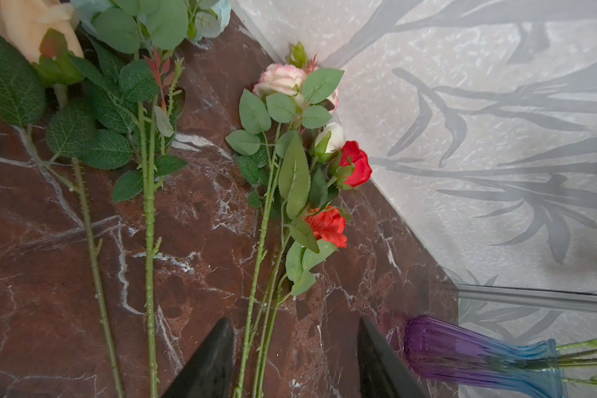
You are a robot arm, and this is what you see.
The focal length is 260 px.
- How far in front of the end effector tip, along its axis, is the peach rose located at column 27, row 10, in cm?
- 13.6 centimeters forward.
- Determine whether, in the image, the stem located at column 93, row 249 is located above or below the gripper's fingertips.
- The stem located at column 93, row 249 appears above the gripper's fingertips in the image.
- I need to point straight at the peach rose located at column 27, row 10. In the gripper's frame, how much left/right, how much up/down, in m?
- You'd move 0.170 meters to the left and 0.108 meters up.
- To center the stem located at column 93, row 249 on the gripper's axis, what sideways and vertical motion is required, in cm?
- To line the gripper up with the stem located at column 93, row 249 in its own frame, it should move 14.9 centimeters to the left and 3.9 centimeters down.
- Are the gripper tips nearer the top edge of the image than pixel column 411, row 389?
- Yes.
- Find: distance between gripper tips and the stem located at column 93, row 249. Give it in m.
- The stem located at column 93, row 249 is 0.180 meters away.
